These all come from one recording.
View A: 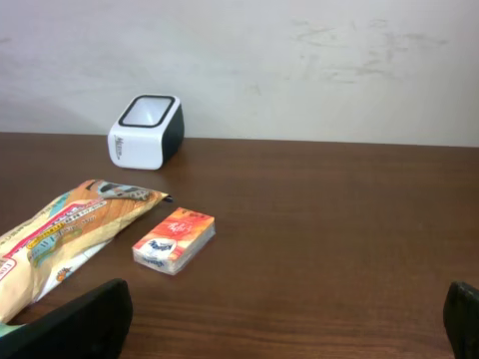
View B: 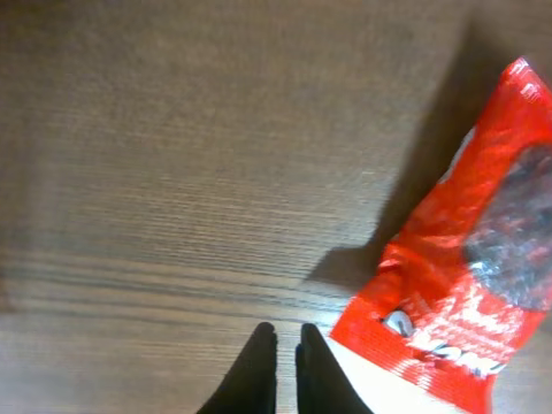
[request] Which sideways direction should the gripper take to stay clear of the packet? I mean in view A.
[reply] Right.
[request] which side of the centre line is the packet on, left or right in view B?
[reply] Right.
